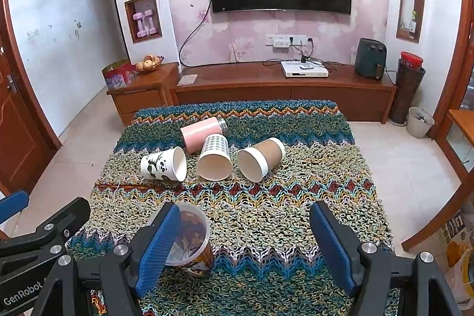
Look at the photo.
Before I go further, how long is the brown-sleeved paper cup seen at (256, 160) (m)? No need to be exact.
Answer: 0.10 m
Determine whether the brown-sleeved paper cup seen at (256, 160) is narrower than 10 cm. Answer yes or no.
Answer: yes
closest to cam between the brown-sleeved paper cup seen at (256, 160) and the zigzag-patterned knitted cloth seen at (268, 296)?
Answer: the zigzag-patterned knitted cloth
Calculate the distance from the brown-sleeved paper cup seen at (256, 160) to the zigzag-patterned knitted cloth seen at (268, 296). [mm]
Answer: 239 mm
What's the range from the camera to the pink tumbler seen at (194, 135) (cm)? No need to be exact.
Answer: 48 cm
